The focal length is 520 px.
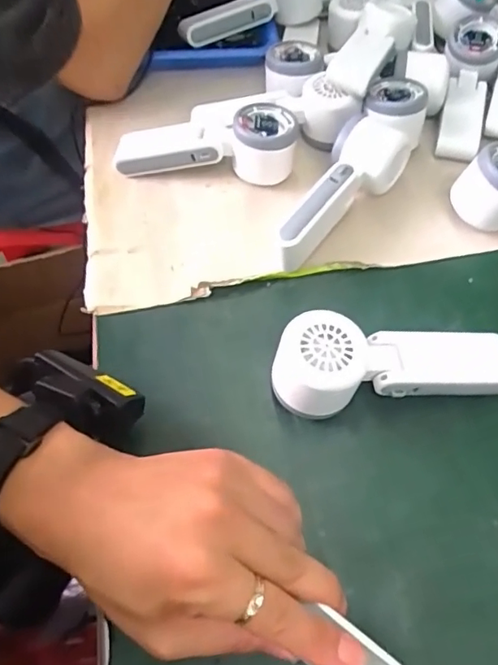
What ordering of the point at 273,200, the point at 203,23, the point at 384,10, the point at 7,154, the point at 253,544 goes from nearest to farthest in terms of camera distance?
the point at 253,544
the point at 273,200
the point at 384,10
the point at 203,23
the point at 7,154

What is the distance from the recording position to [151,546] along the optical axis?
0.787 ft

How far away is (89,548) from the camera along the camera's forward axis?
0.253m

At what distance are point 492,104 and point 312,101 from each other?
0.190 meters

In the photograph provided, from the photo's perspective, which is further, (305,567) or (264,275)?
(264,275)

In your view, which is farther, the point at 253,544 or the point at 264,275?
the point at 264,275

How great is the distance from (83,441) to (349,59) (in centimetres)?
39.8

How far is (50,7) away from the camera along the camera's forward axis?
18.41 inches

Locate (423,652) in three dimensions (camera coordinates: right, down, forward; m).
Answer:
(0.096, 0.175, 0.293)

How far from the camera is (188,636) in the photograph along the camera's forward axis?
25.4cm

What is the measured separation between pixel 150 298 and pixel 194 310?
0.036m

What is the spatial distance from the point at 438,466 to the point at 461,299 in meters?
0.141

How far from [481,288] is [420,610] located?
242 mm

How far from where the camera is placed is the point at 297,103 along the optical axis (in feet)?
1.623

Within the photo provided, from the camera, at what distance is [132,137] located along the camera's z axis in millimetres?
491

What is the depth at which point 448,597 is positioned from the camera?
1.002ft

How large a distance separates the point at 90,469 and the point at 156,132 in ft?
1.119

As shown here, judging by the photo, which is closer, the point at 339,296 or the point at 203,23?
the point at 339,296

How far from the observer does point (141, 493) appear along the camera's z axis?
256 mm

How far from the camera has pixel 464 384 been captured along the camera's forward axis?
1.138 feet

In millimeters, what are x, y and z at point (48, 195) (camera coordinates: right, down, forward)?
(-292, -201, 762)

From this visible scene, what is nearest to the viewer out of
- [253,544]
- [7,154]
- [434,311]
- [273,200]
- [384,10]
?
[253,544]

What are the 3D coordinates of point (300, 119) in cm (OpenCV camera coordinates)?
(5.0, -20.8, 49.0)
